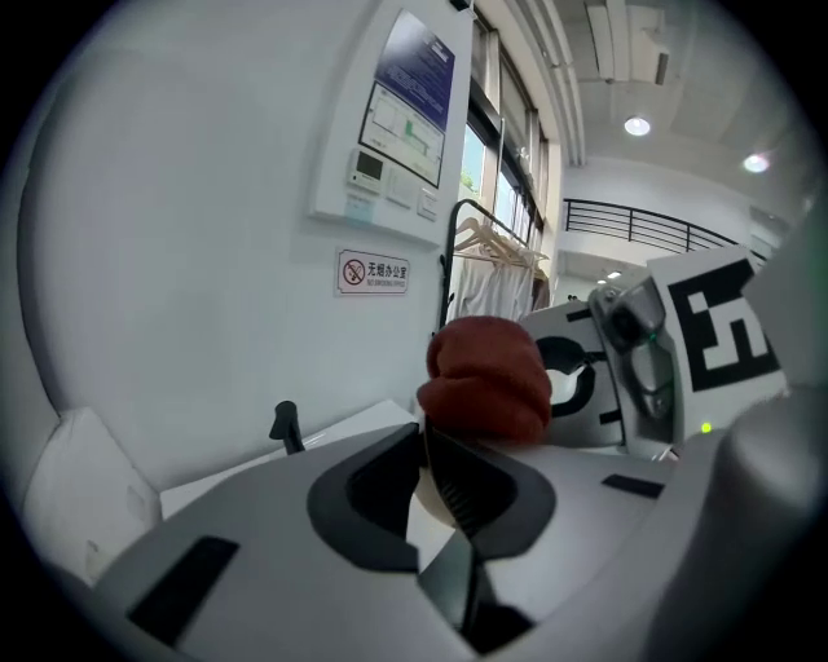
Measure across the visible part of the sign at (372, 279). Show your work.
Physical size ≈ 11.5 cm
Edges: (372, 254), (372, 295)
Size in the image = 295 - 254 = 41 px
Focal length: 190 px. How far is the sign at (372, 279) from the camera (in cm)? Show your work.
Depth = focal length × physical size / size in the image = 190 × 11.5 / 41 = 53.3 cm
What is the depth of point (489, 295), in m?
0.958
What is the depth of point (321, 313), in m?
0.444
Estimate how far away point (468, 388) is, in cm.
9.4
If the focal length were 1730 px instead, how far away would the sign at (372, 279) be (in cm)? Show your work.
Depth = focal length × physical size / size in the image = 1730 × 11.5 / 41 = 485.2 cm
